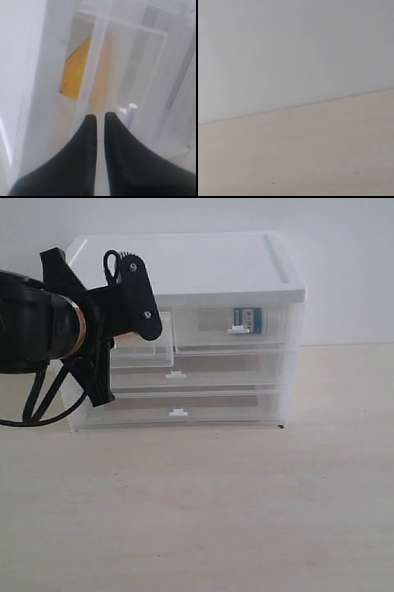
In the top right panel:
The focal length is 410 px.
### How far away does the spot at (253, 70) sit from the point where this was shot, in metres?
About 0.670 m from the camera.

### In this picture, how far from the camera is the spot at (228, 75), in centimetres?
Maybe 66.9 cm.

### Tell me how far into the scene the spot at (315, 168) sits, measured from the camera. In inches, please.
About 20.6 in from the camera.

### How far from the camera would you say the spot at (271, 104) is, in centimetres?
Looks like 69.9 cm.

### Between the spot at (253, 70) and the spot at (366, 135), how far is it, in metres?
I get 0.212 m.

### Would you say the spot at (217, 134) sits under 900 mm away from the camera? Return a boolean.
true

